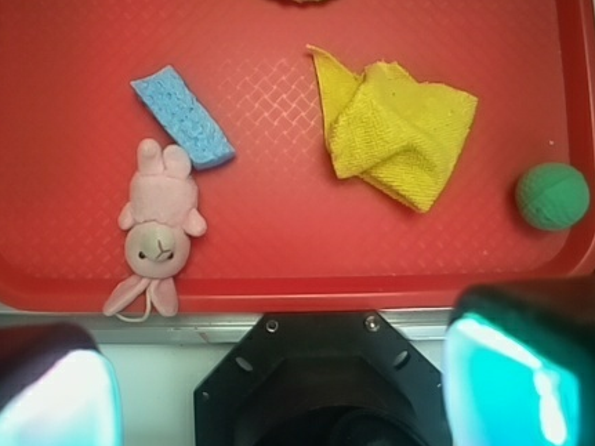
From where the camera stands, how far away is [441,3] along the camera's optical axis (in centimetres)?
28.7

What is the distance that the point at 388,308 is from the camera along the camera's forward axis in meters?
0.279

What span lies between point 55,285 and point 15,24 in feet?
0.558

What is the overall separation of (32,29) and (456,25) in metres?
0.275

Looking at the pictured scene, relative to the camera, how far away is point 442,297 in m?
0.278

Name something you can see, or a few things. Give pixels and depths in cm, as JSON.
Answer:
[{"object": "blue sponge", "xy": [182, 116], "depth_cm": 25.7}, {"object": "pink bunny", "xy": [158, 231], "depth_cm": 24.6}, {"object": "yellow cloth", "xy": [398, 133], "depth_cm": 24.2}, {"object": "green ball", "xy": [551, 198], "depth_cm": 27.1}]

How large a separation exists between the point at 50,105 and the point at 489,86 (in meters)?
0.282

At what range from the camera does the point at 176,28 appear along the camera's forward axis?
0.278m

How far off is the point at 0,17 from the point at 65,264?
16.7 centimetres

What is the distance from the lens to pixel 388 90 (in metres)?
0.247

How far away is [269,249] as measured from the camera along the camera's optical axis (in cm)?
28.2

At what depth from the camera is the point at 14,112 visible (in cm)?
27.4

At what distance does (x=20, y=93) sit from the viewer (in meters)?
0.274

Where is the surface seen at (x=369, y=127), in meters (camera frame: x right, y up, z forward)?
(0.038, 0.051, 0.242)

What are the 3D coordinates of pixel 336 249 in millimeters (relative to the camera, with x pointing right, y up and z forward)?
(24, -16, 284)
